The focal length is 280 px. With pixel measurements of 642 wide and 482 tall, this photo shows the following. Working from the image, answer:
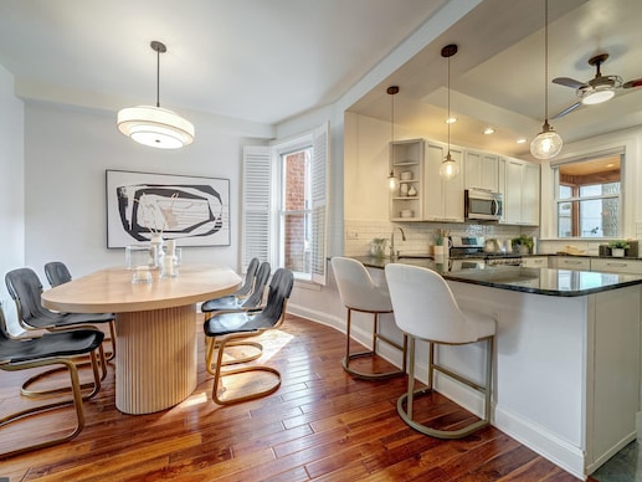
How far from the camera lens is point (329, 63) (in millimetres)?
2797

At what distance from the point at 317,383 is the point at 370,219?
2.03 meters

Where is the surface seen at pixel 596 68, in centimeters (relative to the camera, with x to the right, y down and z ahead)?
(270, -168, 275)

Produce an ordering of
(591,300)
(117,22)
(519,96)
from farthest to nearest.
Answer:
(519,96)
(117,22)
(591,300)

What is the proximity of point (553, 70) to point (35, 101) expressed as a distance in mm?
5594

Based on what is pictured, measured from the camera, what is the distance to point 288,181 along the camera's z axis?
14.0 ft

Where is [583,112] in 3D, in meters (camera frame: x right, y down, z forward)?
(3.36, -1.64, 3.59)

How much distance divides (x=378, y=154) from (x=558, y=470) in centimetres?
314

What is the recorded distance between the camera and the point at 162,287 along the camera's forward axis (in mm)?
1831

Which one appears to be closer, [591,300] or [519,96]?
[591,300]

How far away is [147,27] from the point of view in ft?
7.53

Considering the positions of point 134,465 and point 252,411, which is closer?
point 134,465

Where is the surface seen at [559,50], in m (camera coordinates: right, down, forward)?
(2.13, -1.70, 2.50)

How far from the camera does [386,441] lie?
157 cm

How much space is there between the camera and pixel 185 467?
139 cm

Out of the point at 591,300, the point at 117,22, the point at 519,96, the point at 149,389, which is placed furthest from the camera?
the point at 519,96

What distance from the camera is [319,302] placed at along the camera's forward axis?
376 cm

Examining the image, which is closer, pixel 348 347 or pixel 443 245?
pixel 348 347

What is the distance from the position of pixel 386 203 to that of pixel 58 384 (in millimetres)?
3587

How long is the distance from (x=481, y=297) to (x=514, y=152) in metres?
4.52

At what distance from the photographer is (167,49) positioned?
2.58 meters

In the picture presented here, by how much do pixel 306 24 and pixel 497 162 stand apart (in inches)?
145

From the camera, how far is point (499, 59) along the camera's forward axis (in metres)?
2.64
